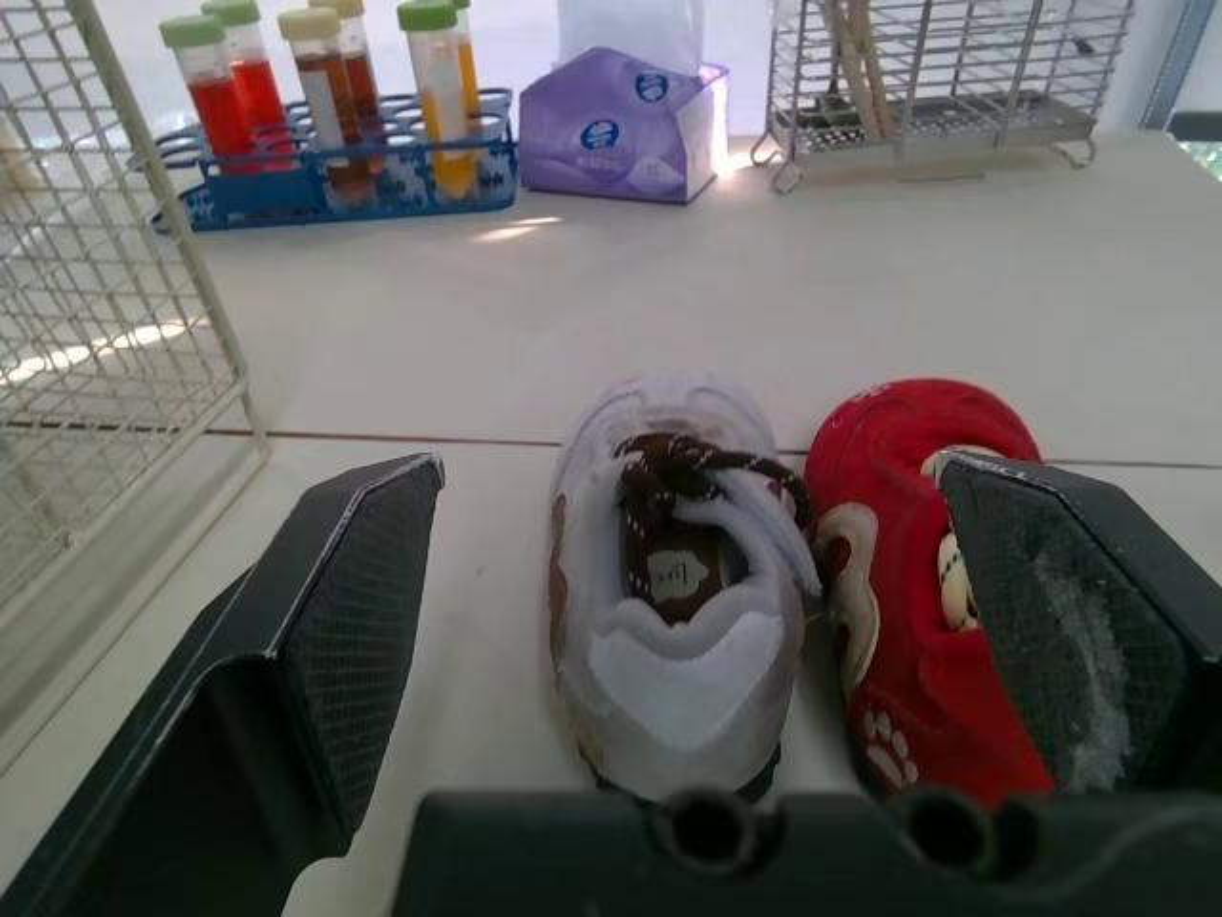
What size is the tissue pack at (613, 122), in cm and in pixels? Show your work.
Actual span ≈ 14.2 cm
Edge pixels: (522, 115), (724, 132)
Span in the image = √((724 − 522)² + (132 − 115)²) = 203 px
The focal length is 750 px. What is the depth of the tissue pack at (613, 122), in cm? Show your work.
Distance = focal length × actual span / span in the image = 750 × 14.2 / 203 = 52.5 cm
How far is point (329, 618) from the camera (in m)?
0.068
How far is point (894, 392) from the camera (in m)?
0.235
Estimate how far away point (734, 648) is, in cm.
15.3
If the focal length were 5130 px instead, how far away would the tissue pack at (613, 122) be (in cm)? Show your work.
Distance = focal length × actual span / span in the image = 5130 × 14.2 / 203 = 358.8 cm
